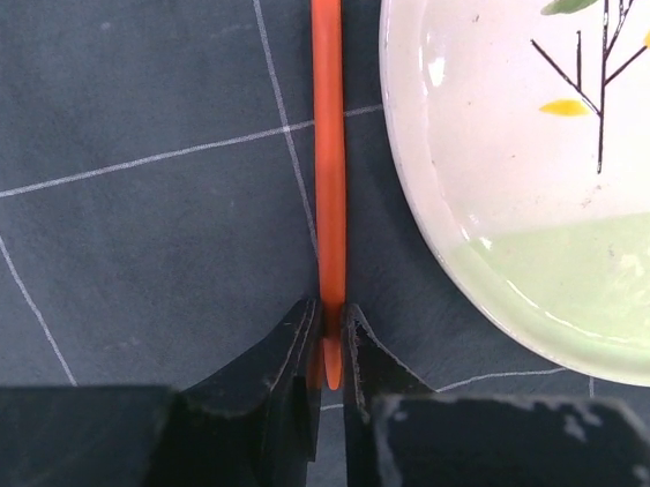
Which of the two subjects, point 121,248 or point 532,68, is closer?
point 532,68

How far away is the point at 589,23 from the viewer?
4.55 inches

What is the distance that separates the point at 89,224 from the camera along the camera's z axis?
0.137 metres

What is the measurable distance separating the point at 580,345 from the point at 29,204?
0.575 ft

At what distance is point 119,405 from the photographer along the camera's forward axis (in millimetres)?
33

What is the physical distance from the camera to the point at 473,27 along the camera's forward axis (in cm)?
11.6

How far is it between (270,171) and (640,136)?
0.106 m

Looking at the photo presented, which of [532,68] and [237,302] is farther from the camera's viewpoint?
[237,302]

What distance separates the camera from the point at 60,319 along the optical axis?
14.6 cm

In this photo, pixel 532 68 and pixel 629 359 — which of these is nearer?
pixel 532 68

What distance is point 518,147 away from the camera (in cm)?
12.5

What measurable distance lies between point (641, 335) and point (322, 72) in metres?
0.131

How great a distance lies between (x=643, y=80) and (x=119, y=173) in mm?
148

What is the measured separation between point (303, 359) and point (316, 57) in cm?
7.7

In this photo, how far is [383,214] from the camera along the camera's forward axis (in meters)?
0.136

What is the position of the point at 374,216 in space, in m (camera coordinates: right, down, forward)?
(0.015, -0.008, 0.137)

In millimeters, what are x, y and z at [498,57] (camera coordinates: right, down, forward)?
(46, -49, 119)

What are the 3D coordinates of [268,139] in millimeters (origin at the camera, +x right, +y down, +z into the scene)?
(-16, -30, 130)

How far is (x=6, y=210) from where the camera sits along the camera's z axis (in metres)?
0.135

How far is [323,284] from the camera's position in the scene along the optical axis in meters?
0.138

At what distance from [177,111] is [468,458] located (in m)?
0.122
